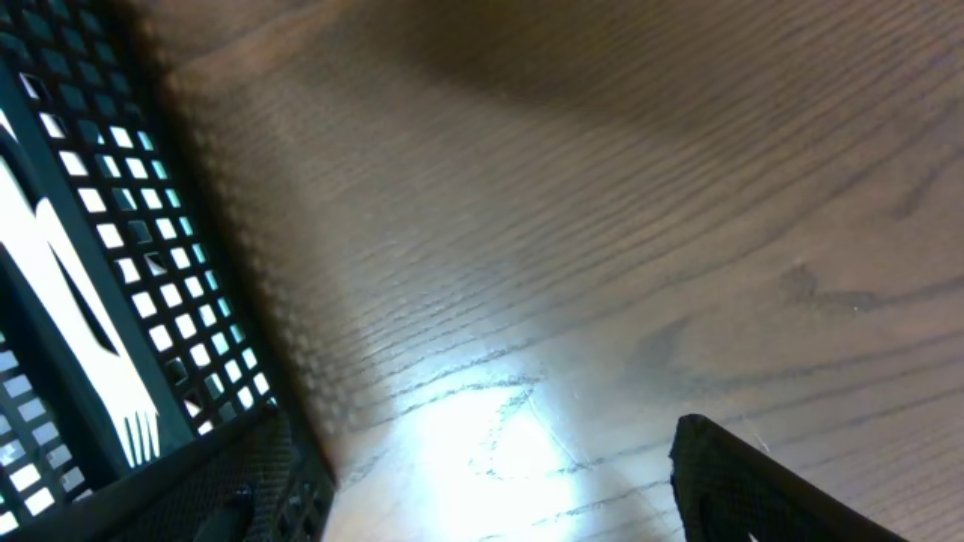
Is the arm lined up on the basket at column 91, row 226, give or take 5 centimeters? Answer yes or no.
No.
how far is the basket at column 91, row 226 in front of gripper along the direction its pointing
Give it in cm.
Around 6.0 centimeters to go.
